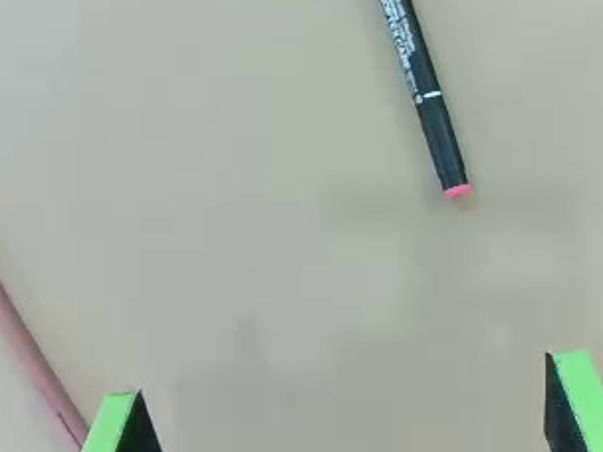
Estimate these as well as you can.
(1) Taking depth into account, what's the distance between the spot at pixel x=44, y=383 and the reddish-brown pencil at x=10, y=320? Reply in plain English.
Solution: The straight-line distance between the spot at pixel x=44, y=383 and the reddish-brown pencil at x=10, y=320 is 2.9 cm.
(2) Looking at this photo, what's the depth of the reddish-brown pencil at x=10, y=320? Reply in plain English.
Solution: Along the camera's viewing axis, the reddish-brown pencil at x=10, y=320 is 27.6 cm out.
(3) How far off is the spot at pixel x=479, y=64 from whoever took this picture? Reply in plain English.
Solution: The spot at pixel x=479, y=64 appears at a camera distance of 24.5 cm.
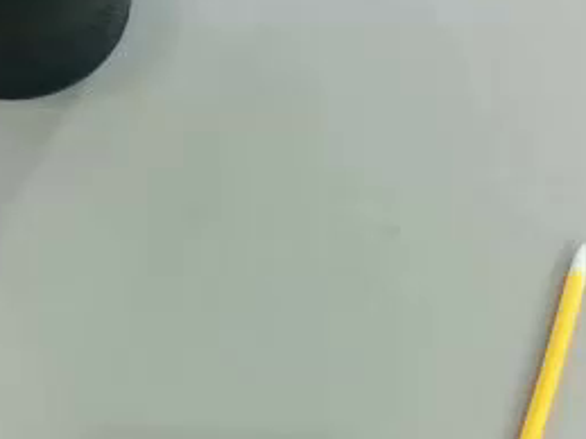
(4) Taking depth into account, what's the distance between the spot at pixel x=476, y=336 and the yellow pencil at x=539, y=399? Reply in plain English.
Solution: The straight-line distance between the spot at pixel x=476, y=336 and the yellow pencil at x=539, y=399 is 3.4 cm.
(5) Looking at this photo, what's the depth of the yellow pencil at x=539, y=399? Reply in plain English.
Solution: Along the camera's viewing axis, the yellow pencil at x=539, y=399 is 29.2 cm out.
(6) How far off is the spot at pixel x=256, y=12 from whoever took this picture? Reply in plain English.
Solution: The spot at pixel x=256, y=12 appears at a camera distance of 30.1 cm.
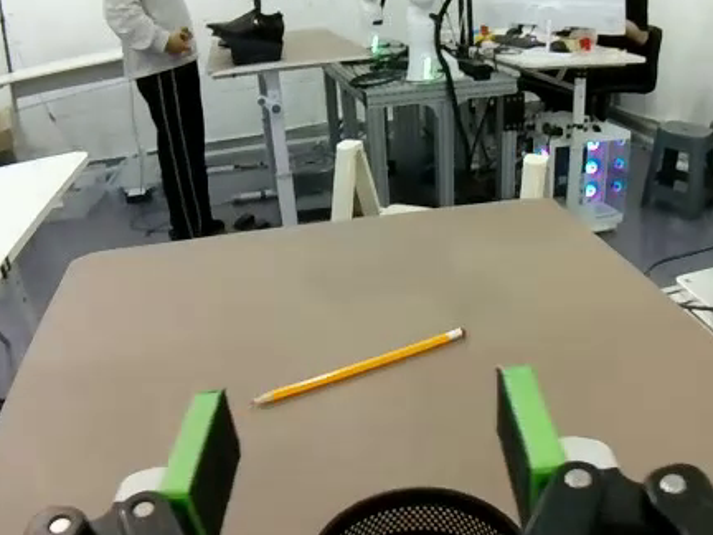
(7) Taking depth into account, what's the distance between the pencil at x=357, y=367 and the spot at pixel x=27, y=359? Reply in plain English.
Solution: The straight-line distance between the pencil at x=357, y=367 and the spot at pixel x=27, y=359 is 30.3 cm.
(8) Looking at this photo, what's the depth of the spot at pixel x=557, y=76? Reply in plain English.
Solution: Along the camera's viewing axis, the spot at pixel x=557, y=76 is 232.6 cm out.
(9) How far off is the pencil at x=357, y=367 from whoever took this picture? Reply in plain English.
Solution: The pencil at x=357, y=367 appears at a camera distance of 45.7 cm.
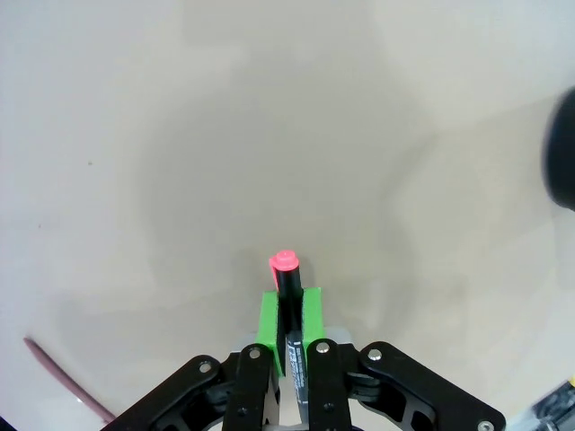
(10) Taking depth into account, what's the distance between the pen at x=287, y=287 and the spot at pixel x=193, y=272? Reply in plain English.
Solution: The straight-line distance between the pen at x=287, y=287 and the spot at pixel x=193, y=272 is 5.7 cm.
(11) Looking at this photo, what's the depth of the pen at x=287, y=287? Reply in plain English.
Solution: Along the camera's viewing axis, the pen at x=287, y=287 is 13.9 cm out.
(12) How far off is the spot at pixel x=367, y=209 from whoever took this picture? Reply in plain English.
Solution: The spot at pixel x=367, y=209 appears at a camera distance of 15.6 cm.
